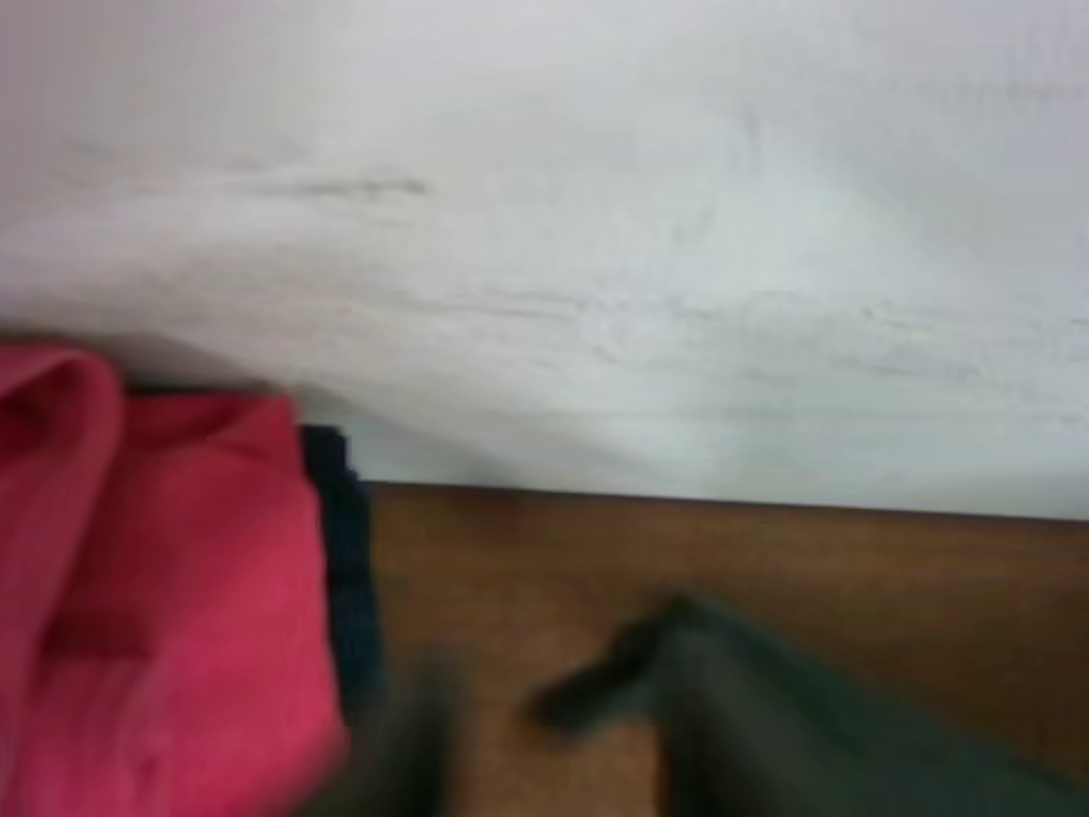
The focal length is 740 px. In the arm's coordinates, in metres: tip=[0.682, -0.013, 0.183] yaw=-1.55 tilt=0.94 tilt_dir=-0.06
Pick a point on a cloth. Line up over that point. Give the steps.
Cloth: pixel (82, 554)
Spot straight below the gripper: (511, 745)
Offset right in the picture ≈ -0.102 m
Offset up in the picture ≈ 0.032 m
Picture right, in the arm's axes = (cos(yaw), sin(yaw)) = (cos(-1.55), sin(-1.55)) = (0.021, -1.000)
Picture up, in the arm's axes = (-sin(yaw), cos(yaw)) = (1.000, 0.021)
Move = offset right × picture right + offset up × picture up = -0.102 × (0.021, -1.000) + 0.032 × (1.000, 0.021) = (0.030, 0.103) m
New position = tip + move = (0.682, -0.013) + (0.030, 0.103) = (0.712, 0.090) m
Distance to move = √(0.030² + 0.103²) = 0.107 m
Already lined up (within 0.02 m)? 0.107 ≥ 0.02, so no
